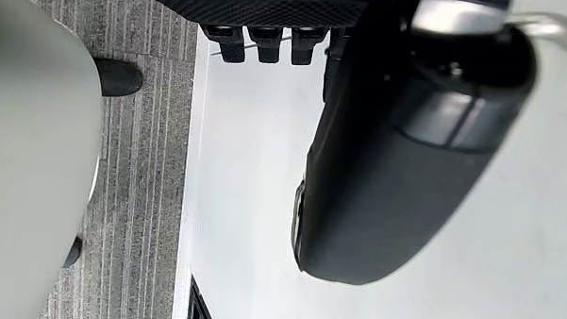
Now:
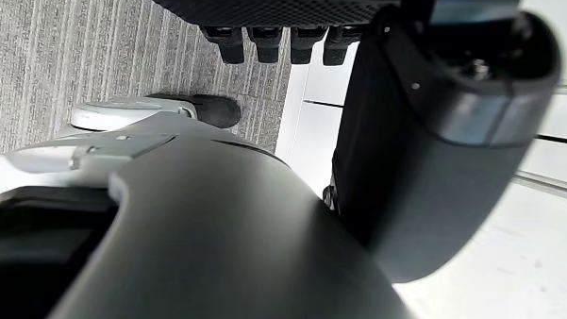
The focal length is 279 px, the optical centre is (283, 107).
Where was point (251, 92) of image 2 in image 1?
[154, 51]
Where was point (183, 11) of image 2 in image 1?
on the gripper
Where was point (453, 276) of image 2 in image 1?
hidden
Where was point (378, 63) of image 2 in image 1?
on the gripper
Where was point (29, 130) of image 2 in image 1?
out of view
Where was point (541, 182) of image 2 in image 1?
hidden
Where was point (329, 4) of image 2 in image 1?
on the gripper
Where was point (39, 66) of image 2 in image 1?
out of view
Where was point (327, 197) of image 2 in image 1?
on the gripper
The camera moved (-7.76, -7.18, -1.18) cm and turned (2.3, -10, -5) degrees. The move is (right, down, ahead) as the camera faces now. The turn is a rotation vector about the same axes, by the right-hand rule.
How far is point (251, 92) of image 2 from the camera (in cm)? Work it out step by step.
Match in image 1: (154, 51)
Lens distortion: small
Without the rotation = (154, 51) rotated by (-2.3, 10, 5) degrees = (214, 57)
Disparity in x = 214 − 251 = -37 px
Pixels from centre = 214 − 283 = -69 px
Depth = (focal length × move right − pixels from centre × move ahead) ÷ disparity = (279 × (-7.76) − (-69) × (-1.18)) ÷ (-37) = (-2165.04 − 81.42) ÷ (-37) = -2246.46 ÷ (-37) = 60.7 cm
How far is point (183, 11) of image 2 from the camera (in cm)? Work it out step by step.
Match in image 1: it moves with the camera, so can't triangulate
Depth ≈ 8.5 cm
